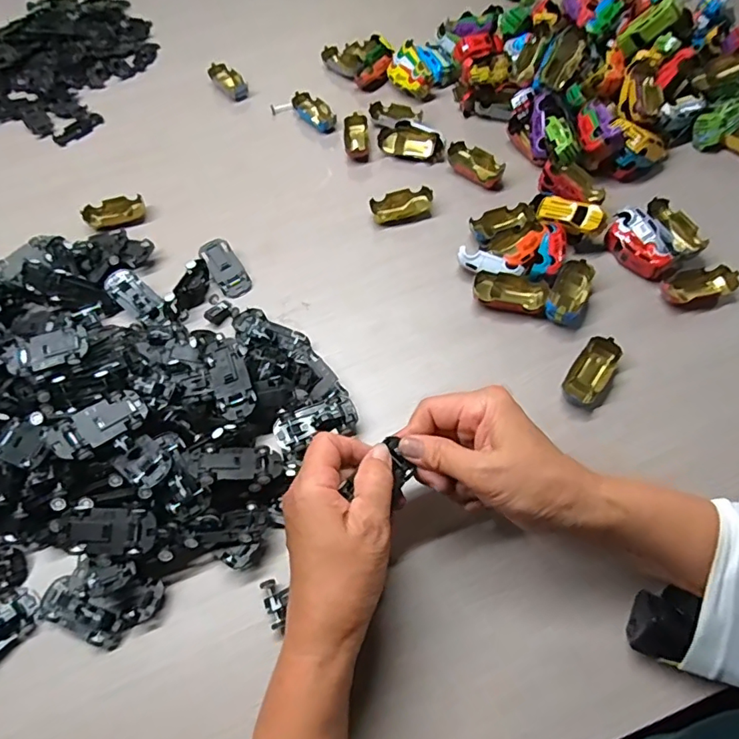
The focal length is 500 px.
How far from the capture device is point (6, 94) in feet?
2.162

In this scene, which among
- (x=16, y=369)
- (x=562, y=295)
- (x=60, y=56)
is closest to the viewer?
(x=16, y=369)

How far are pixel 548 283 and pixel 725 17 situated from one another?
415 millimetres

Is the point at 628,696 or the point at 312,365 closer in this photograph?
the point at 628,696

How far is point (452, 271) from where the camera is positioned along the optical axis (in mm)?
484

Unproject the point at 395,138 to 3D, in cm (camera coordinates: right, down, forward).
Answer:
(2.9, -26.2, 57.2)

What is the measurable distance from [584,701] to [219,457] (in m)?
0.283

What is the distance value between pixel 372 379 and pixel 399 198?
0.211 meters

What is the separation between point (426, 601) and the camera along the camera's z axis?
34.5 centimetres

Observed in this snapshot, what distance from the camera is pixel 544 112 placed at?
0.526 meters

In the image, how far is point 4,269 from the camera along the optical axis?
495mm

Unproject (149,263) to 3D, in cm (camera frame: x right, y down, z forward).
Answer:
(-22.1, -10.6, 50.7)

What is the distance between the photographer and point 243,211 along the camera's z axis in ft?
1.784

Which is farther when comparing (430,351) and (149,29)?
(149,29)

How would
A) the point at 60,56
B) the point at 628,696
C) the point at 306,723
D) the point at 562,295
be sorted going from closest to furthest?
the point at 306,723
the point at 628,696
the point at 562,295
the point at 60,56

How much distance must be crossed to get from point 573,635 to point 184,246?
0.477m

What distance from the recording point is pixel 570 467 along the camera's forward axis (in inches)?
11.61

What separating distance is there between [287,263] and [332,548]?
1.036 ft

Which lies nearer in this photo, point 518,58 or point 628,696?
point 628,696

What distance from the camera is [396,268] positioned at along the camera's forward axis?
49.8 cm

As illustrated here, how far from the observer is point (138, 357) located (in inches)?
15.54

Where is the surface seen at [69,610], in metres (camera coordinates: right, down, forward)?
(-0.210, 0.168, 0.352)

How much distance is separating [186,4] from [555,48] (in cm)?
56.9
